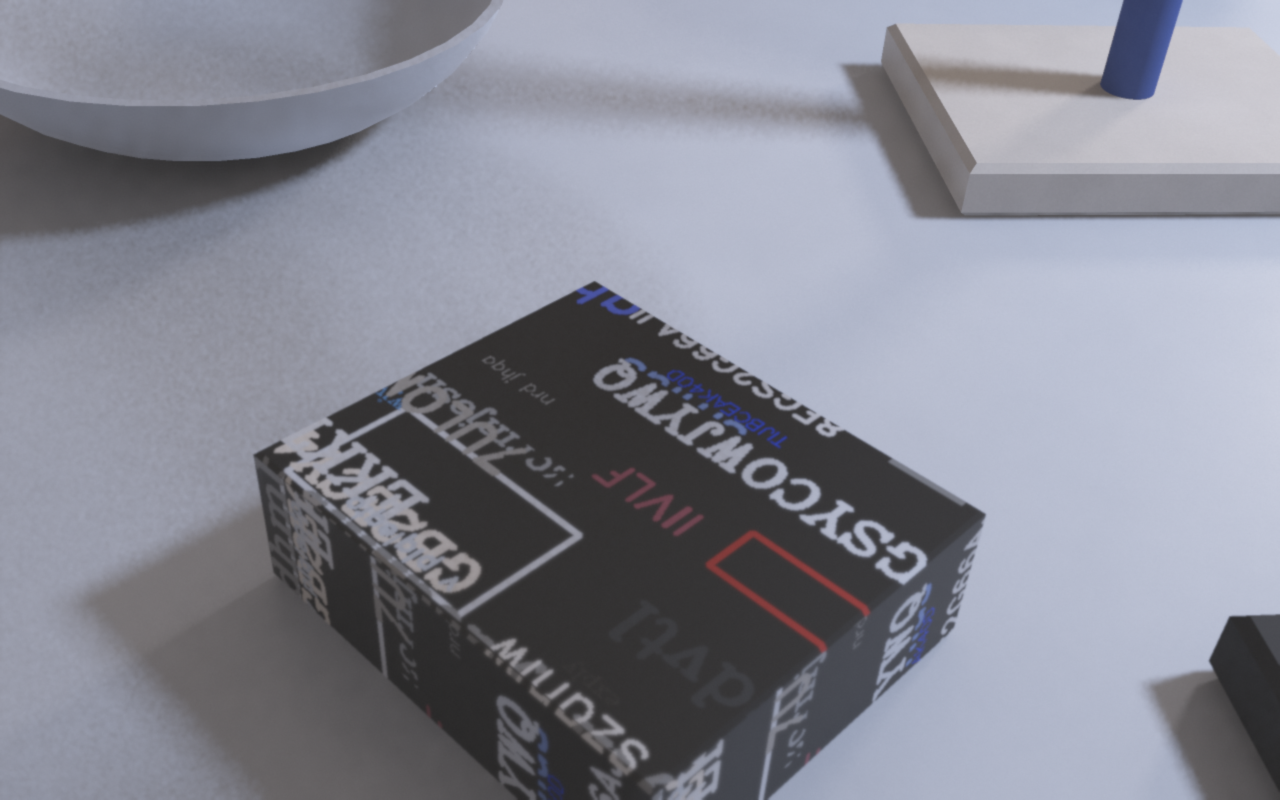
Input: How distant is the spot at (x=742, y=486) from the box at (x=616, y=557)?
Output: 2.6 centimetres
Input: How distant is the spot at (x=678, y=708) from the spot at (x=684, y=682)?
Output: 0.5 centimetres
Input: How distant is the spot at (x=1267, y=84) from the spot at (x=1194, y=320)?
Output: 11.0 centimetres
